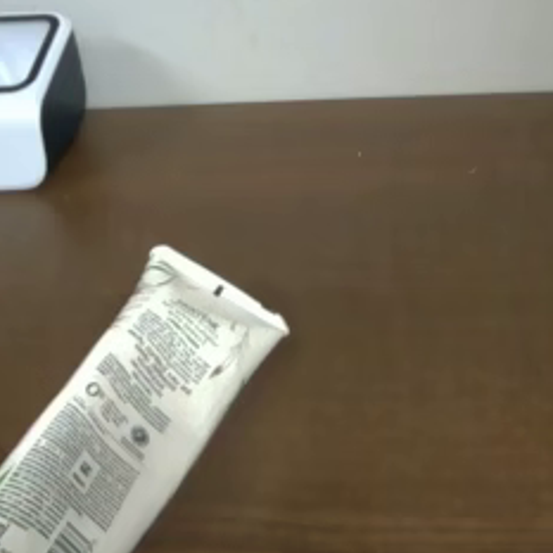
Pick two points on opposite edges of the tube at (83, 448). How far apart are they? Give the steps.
Actual size ≈ 5.6 cm
Edge pixels: (39, 417), (163, 505)
Size in the image = sqrt((163 - 39)^2 + (505 - 417)^2) = 152 px
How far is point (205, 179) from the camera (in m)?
0.530
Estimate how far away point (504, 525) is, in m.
0.279
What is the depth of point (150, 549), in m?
0.279
